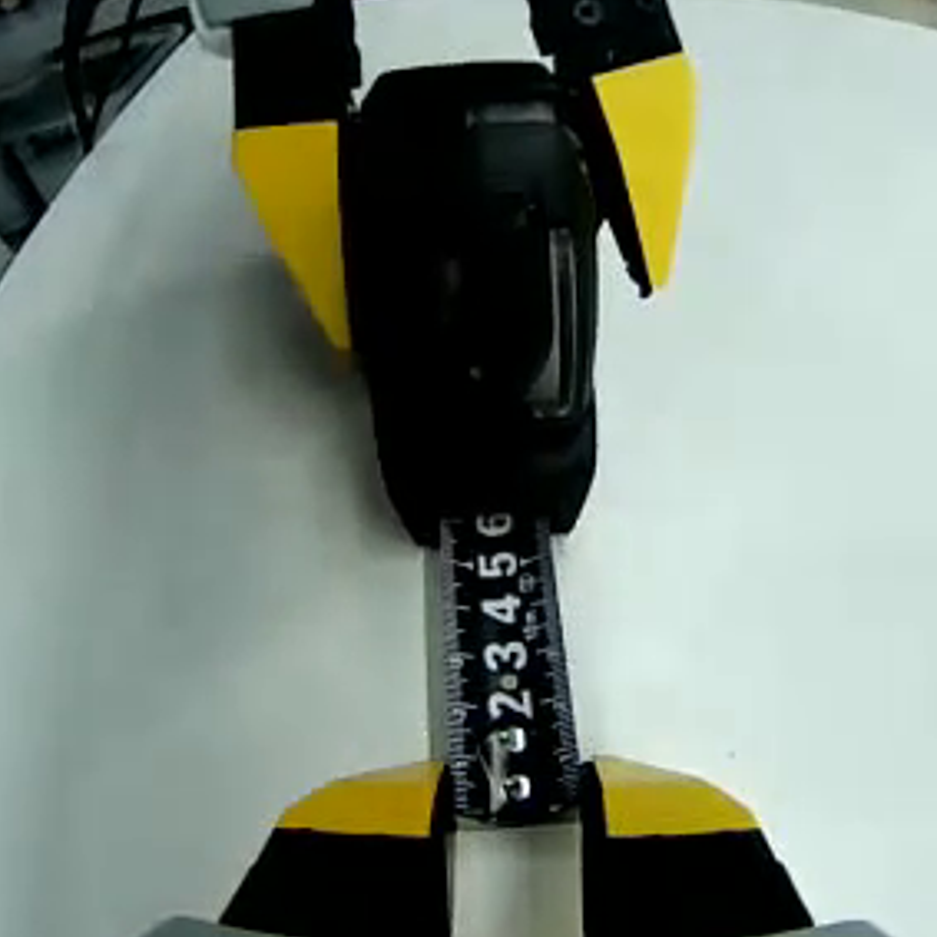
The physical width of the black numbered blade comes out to 2.2 cm.
